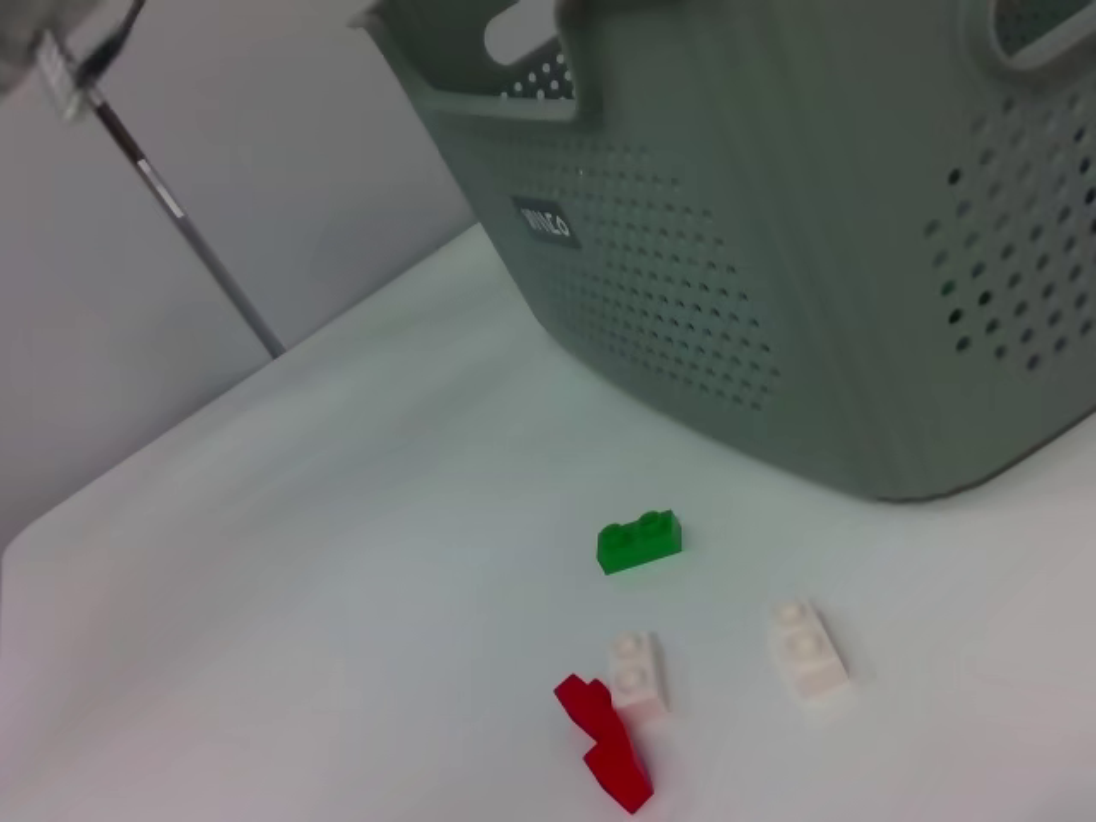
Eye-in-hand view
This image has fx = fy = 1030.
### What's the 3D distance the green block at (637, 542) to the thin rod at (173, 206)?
51.7 centimeters

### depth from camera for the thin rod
75.6 centimeters

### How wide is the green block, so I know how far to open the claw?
1.7 centimeters

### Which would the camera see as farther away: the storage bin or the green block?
the green block

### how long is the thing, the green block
3.4 centimeters

